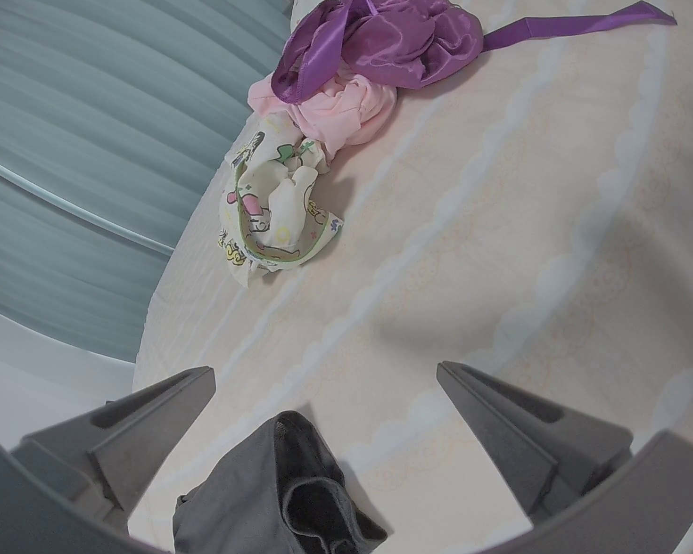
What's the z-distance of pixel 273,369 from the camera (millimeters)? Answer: 210 millimetres
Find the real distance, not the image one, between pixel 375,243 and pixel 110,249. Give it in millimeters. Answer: 1914 millimetres
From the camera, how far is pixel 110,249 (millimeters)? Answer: 1199 millimetres
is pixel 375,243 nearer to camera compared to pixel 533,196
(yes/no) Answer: no
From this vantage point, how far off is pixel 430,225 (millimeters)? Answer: 150 millimetres
